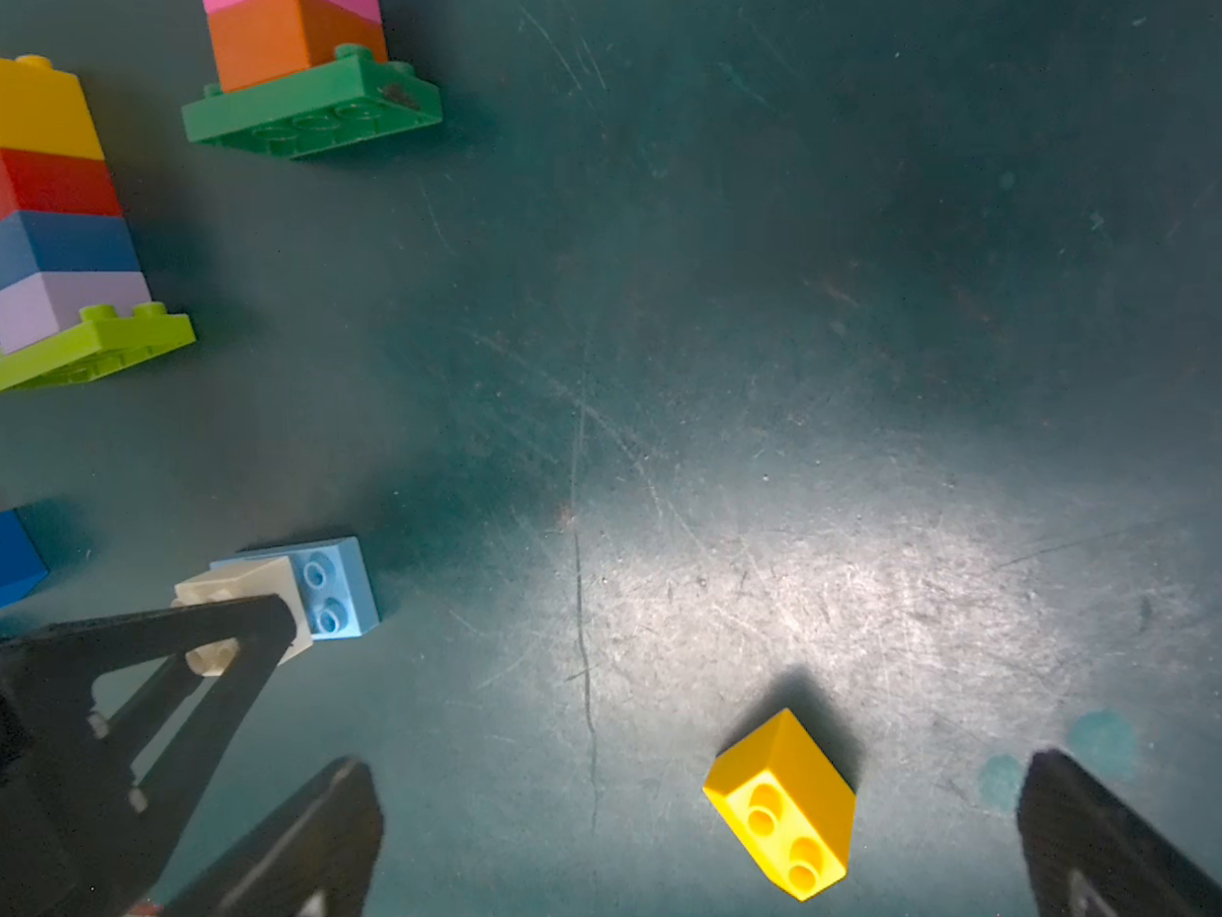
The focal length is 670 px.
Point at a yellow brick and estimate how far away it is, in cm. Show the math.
Pixel: (778, 792)
Edges: (744, 844), (838, 774)
Span in pixels = sqrt((838 - 744)^2 + (844 - 774)^2) = 117 px
True span ≈ 3.3 cm
Distance from the camera = focal length * true span / span in pixels = 670 * 3.3 / 117 = 18.9 cm
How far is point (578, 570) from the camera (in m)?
0.214
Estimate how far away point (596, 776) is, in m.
0.227
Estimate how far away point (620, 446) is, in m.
0.202
